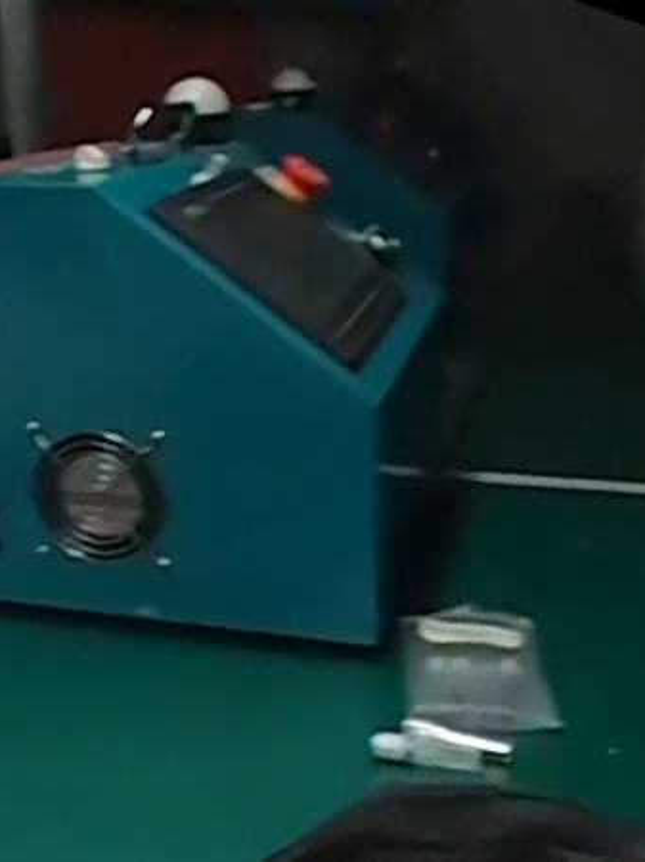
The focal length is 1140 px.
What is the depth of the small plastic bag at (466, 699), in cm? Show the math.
Opposite edges: (377, 731), (556, 731)
True size ≈ 10.1 cm
Size in pixels = 556 - 377 = 179 px
Depth = focal length * true size / size in pixels = 1140 * 10.1 / 179 = 64.3 cm
